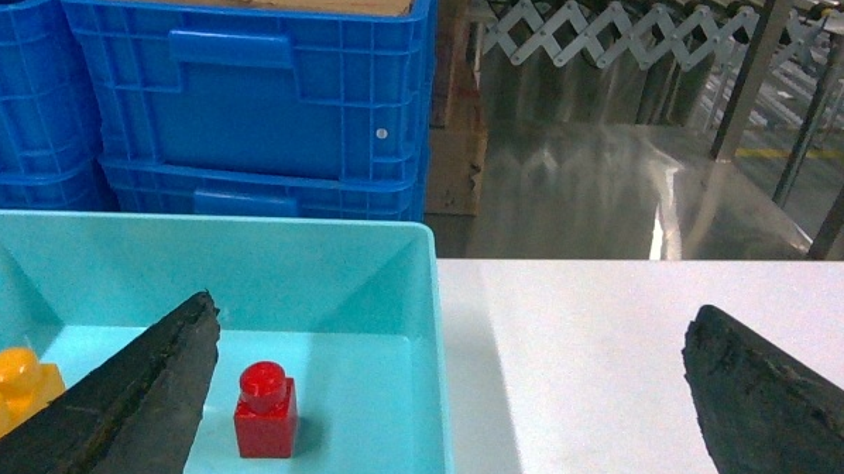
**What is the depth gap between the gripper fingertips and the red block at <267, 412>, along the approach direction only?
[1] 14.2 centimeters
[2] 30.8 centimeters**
[1] 14.2 centimeters

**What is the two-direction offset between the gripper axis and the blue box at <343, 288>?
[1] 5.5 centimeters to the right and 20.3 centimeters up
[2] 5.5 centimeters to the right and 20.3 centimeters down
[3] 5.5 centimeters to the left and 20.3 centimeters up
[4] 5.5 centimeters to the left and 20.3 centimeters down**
[4] 5.5 centimeters to the left and 20.3 centimeters down

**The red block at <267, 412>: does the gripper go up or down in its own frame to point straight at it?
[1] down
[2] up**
[1] down

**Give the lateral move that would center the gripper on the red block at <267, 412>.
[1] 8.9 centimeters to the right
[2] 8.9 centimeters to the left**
[2] 8.9 centimeters to the left

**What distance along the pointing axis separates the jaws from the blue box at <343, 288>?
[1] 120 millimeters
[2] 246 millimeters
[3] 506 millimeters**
[2] 246 millimeters

